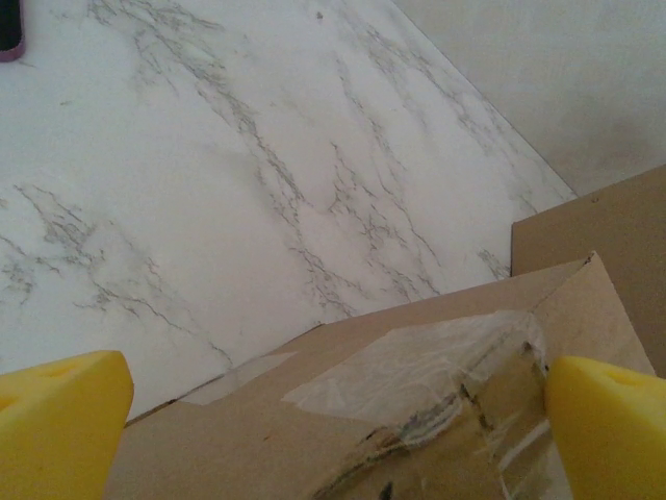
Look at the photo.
I need to know which of the spot at pixel [201, 282] and the tape located at [416, 365] is farther from the camera.
Answer:
the spot at pixel [201, 282]
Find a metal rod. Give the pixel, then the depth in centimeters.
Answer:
I can't answer that: there isn't a metal rod in the photo.
